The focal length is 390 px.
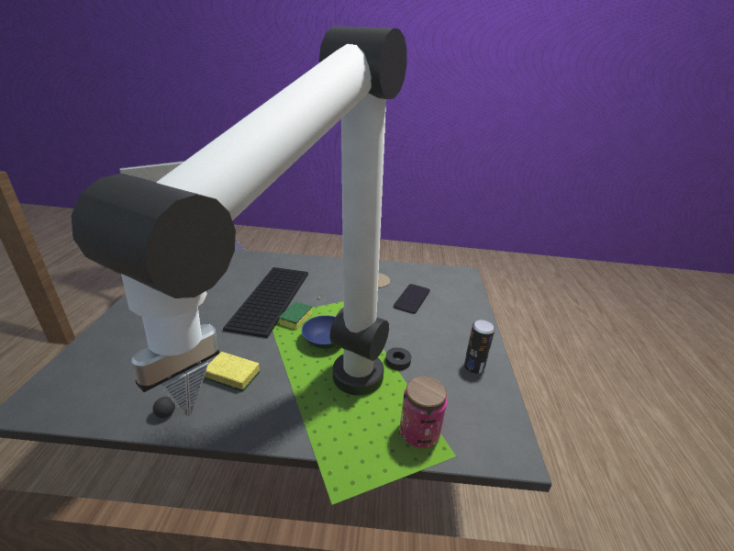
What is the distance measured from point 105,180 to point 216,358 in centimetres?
68.2

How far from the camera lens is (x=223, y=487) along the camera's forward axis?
1.407m

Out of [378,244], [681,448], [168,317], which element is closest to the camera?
[168,317]

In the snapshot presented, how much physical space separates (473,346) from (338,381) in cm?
33.7

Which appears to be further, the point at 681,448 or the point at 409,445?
the point at 681,448

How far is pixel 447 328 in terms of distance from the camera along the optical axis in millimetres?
1153

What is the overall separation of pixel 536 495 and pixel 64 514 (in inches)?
59.98

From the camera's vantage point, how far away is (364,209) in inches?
27.49

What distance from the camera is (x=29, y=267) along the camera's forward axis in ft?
5.853

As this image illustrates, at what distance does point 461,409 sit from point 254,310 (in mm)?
635

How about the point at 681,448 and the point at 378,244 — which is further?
the point at 681,448

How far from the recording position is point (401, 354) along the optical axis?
3.366ft

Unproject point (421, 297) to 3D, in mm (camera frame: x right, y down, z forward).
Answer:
(176, 73, 1273)

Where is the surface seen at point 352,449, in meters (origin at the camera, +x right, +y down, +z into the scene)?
(-0.029, 0.349, 0.792)

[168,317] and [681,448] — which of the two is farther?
[681,448]

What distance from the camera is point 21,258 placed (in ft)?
5.782

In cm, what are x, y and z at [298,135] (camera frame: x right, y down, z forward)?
(-7.9, -16.2, 45.8)

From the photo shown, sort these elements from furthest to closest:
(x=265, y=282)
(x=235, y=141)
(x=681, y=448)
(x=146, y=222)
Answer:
(x=681, y=448) → (x=265, y=282) → (x=235, y=141) → (x=146, y=222)

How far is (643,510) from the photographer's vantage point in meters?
1.402

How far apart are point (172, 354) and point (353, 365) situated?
21.16 inches

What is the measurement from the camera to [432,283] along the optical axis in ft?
4.501

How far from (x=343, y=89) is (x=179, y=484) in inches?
58.15

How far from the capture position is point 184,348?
41.0cm
